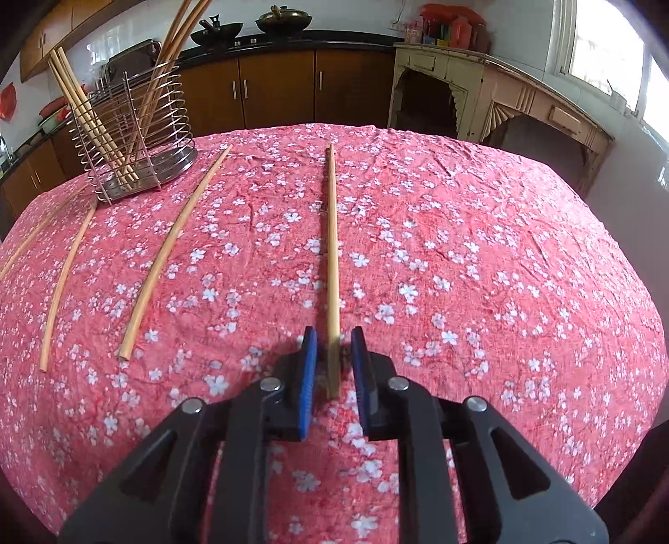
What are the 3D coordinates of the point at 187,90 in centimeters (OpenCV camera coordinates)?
(-74.3, -92.6, 89.8)

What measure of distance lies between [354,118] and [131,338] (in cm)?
141.3

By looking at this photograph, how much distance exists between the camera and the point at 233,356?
0.119 m

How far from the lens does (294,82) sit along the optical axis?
1001 millimetres

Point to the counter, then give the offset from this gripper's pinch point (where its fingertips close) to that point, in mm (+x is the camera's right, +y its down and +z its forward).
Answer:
(481, 251), offset (115, -53, 48)

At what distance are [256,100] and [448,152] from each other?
1.161m

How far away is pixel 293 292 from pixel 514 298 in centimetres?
15.2

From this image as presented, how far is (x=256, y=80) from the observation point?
3.135ft

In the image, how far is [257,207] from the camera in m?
0.196

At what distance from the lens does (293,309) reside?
5.49 inches

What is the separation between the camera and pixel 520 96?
1.390ft

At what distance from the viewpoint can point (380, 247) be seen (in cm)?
17.2

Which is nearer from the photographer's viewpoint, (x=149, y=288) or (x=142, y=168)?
(x=149, y=288)

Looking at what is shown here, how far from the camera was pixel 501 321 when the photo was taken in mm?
138

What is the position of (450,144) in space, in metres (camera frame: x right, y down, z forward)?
(0.177, -0.195, 0.326)

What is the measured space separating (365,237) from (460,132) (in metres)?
0.628

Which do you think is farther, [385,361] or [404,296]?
[404,296]

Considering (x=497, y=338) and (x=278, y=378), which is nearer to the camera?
(x=278, y=378)
